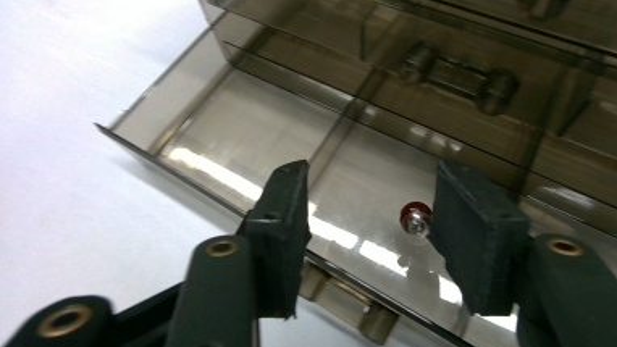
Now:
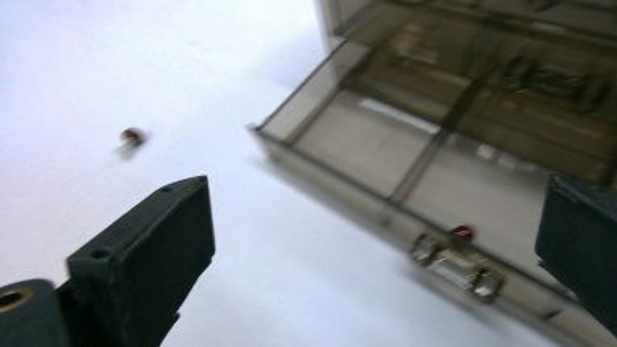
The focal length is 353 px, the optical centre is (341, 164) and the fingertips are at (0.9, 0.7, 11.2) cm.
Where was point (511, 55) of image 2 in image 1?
[410, 39]
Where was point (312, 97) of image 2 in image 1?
[196, 79]
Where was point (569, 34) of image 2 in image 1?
[472, 18]
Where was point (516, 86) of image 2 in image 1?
[417, 78]
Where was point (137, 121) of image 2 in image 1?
out of view
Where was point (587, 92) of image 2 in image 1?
[493, 91]
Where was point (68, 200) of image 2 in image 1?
out of view
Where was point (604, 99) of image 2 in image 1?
[513, 98]
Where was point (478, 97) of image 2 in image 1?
[381, 87]
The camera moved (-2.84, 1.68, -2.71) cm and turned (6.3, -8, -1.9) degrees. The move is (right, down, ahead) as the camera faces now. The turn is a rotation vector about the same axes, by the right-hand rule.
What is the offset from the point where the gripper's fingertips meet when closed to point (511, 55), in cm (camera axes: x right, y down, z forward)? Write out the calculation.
Same point in image 1: (410, 39)
Lens distortion: small
With the camera's turn undone = (410, 39) rotated by (-6.3, 8, 1.9) degrees = (463, 81)
Disparity in x = 463 - 511 = -48 px
Pixels from centre = 463 - 341 = 122 px
Depth = (focal length * move right - pixels from centre * move ahead) / disparity = (353 * (-2.84) - 122 * (-2.71)) / (-48) = (-1002.52 - (-330.62)) / (-48) = -671.9 / (-48) = 14.0 cm
Right of the camera = (x - centre x) * depth / focal length = (511 - 341) * 14.0 / 353 = 6.7 cm
Down from the camera = (y - centre y) * depth / focal length = (55 - 164) * 14.0 / 353 = -4.3 cm
From the fingertips = (right, down, depth) - fingertips = (6.7, -4.3, 14.0) - (0.9, 0.7, 11.2) = (5.8, -5.0, 2.8) cm
If I closed now, would that point be between the fingertips? no
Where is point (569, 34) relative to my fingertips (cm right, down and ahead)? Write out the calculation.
Same point in image 1: (472, 18)
Lens distortion: small
With the camera's turn undone = (472, 18) rotated by (-6.3, 8, 1.9) degrees = (529, 59)
Disparity in x = 529 - 569 = -40 px
Pixels from centre = 529 - 341 = 188 px
Depth = (focal length * move right - pixels from centre * move ahead) / disparity = (353 * (-2.84) - 188 * (-2.71)) / (-40) = (-1002.52 - (-509.48)) / (-40) = -493.04 / (-40) = 12.3 cm
Right of the camera = (x - centre x) * depth / focal length = (569 - 341) * 12.3 / 353 = 7.9 cm
Down from the camera = (y - centre y) * depth / focal length = (34 - 164) * 12.3 / 353 = -4.5 cm
From the fingertips = (right, down, depth) - fingertips = (7.9, -4.5, 12.3) - (0.9, 0.7, 11.2) = (7.0, -5.2, 1.1) cm
If I closed now, would that point be between the fingertips? no
